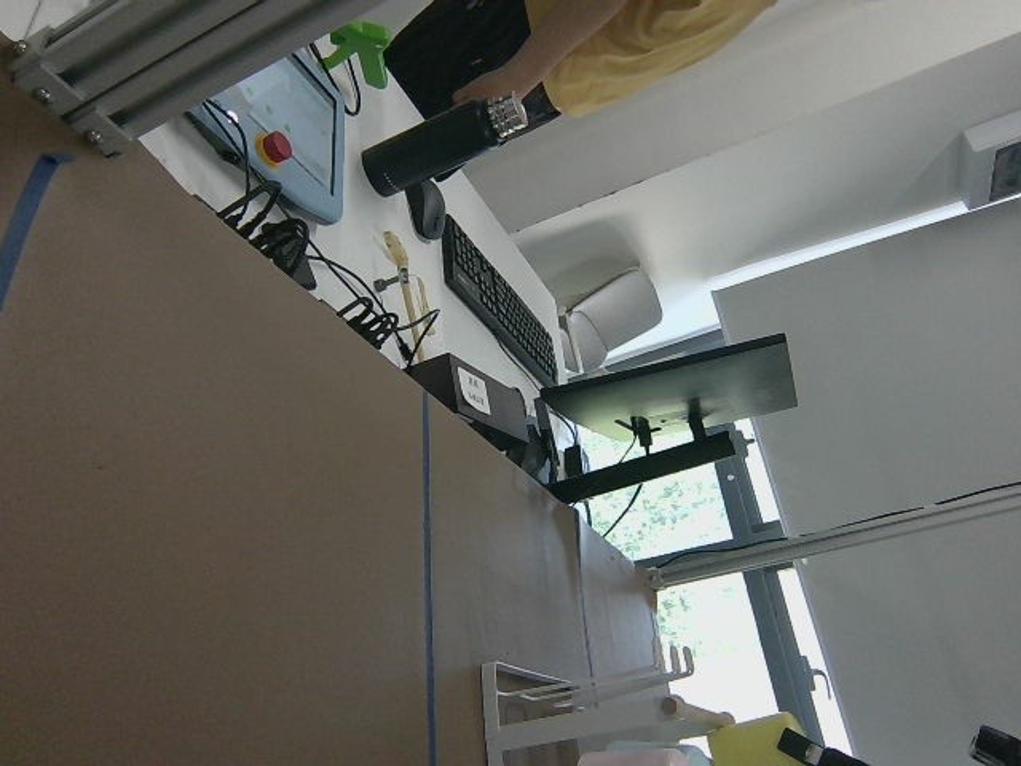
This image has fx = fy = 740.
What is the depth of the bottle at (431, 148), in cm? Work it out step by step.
Actual size ≈ 22.9 cm
Endpoints: (369, 179), (521, 105)
Size in pixels = √((521 - 369)² + (179 - 105)²) = 169 px
Distance from the camera = focal length · actual size / size in pixels = 740 · 22.9 / 169 = 100.3 cm
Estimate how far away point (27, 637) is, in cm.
32.0
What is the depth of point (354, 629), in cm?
53.0
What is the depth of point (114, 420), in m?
0.394
